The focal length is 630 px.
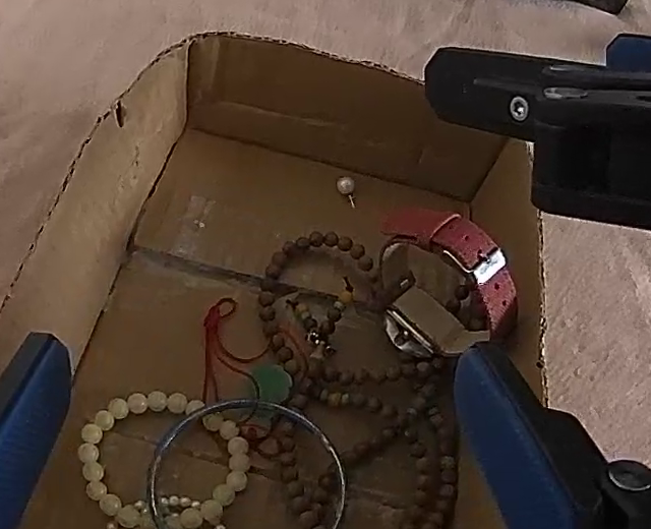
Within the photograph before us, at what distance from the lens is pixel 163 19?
0.37 m

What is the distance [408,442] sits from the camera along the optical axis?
0.790 feet

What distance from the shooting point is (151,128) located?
0.887ft

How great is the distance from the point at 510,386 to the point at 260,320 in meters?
0.17

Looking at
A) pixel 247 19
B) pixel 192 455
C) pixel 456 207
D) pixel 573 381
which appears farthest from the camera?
pixel 247 19

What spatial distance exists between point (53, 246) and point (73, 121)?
131 mm

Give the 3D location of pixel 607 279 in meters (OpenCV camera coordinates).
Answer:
(0.151, 0.011, 0.314)

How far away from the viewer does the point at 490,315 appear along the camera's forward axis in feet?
0.72

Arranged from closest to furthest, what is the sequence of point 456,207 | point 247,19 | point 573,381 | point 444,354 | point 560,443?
1. point 560,443
2. point 444,354
3. point 573,381
4. point 456,207
5. point 247,19

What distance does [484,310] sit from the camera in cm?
22.0

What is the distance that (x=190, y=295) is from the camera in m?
0.26

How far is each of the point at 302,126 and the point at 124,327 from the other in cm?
13.0

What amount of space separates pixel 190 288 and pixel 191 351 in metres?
0.03

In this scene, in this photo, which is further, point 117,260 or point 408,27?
point 408,27

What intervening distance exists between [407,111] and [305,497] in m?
0.18

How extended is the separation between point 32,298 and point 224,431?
3.41 inches

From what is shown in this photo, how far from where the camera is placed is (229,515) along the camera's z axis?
0.21 metres

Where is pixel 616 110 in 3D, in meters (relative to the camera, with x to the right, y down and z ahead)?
(0.048, -0.023, 0.092)

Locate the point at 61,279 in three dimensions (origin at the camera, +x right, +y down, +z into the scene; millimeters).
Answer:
(-95, 7, 213)

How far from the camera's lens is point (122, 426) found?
22.5cm

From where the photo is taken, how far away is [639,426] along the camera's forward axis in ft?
0.88

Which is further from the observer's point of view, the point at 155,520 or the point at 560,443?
the point at 155,520

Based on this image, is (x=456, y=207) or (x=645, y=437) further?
(x=456, y=207)
